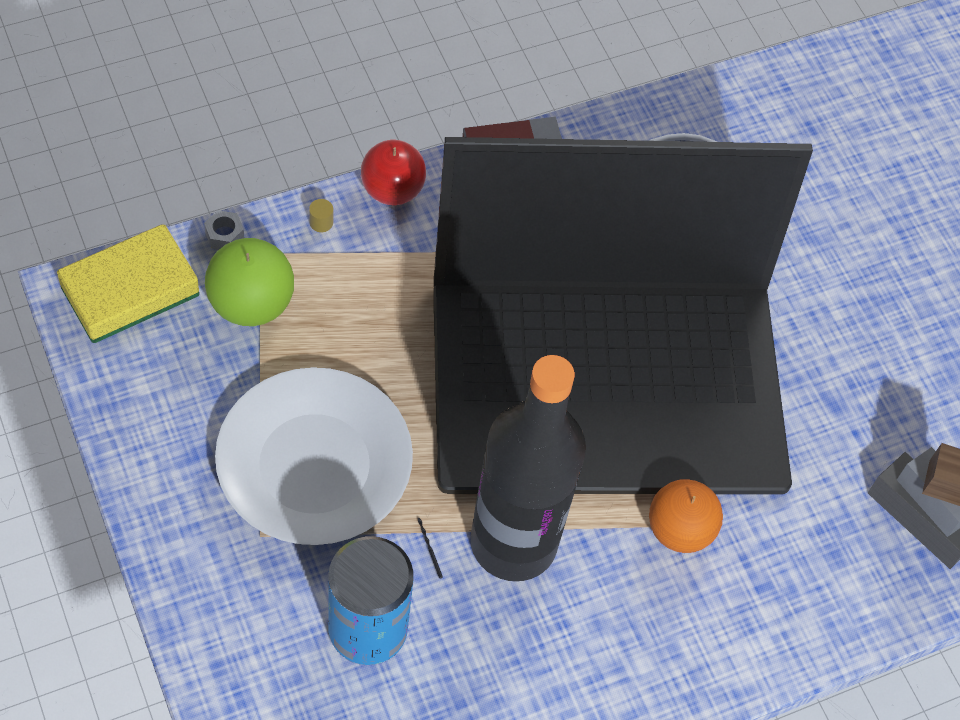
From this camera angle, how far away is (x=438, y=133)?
98.74 inches

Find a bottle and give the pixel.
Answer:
[529,477]

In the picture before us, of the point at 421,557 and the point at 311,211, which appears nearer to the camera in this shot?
the point at 421,557

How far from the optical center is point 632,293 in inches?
64.05

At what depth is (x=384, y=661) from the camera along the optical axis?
1.45 m

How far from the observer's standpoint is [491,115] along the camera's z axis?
253.0cm

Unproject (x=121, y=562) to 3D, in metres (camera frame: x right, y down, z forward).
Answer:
(-0.301, 0.170, 1.477)

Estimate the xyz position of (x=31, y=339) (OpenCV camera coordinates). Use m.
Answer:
(-0.586, -0.027, 2.298)

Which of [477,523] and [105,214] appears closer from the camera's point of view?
[477,523]

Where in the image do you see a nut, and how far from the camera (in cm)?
(223, 222), 163.9 cm

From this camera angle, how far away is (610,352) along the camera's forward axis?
62.74 inches

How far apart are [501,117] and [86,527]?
838 millimetres

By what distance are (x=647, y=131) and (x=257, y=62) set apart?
0.97 metres

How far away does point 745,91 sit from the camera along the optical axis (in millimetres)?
1770

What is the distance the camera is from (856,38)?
181.4cm

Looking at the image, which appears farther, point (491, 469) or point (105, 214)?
point (105, 214)

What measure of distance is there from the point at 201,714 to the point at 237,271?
0.38m

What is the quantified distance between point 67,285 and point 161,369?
0.369 feet

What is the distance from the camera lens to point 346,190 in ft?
5.50
